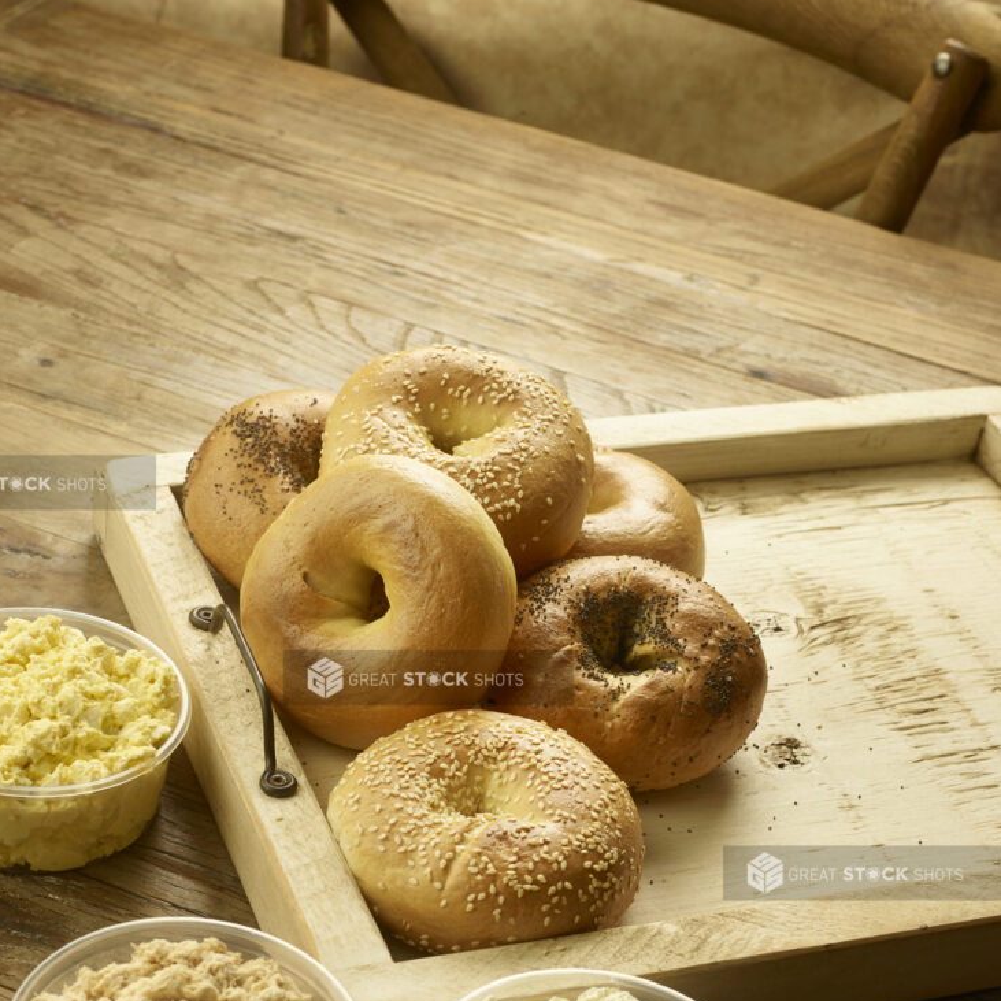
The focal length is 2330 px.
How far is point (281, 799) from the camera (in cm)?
86.0
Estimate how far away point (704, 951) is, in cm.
81.3
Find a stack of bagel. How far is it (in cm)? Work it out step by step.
Location: (474, 636)
Endpoints: (322, 392), (630, 897)
Size in pixels = √((630 − 322)² + (897 − 392)²) = 592 px
Real size ≈ 22.7 cm
Distance from the camera = focal length × real size ÷ size in pixels = 2330 × 22.7 ÷ 592 = 89.3 cm
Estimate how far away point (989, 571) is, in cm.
107.5
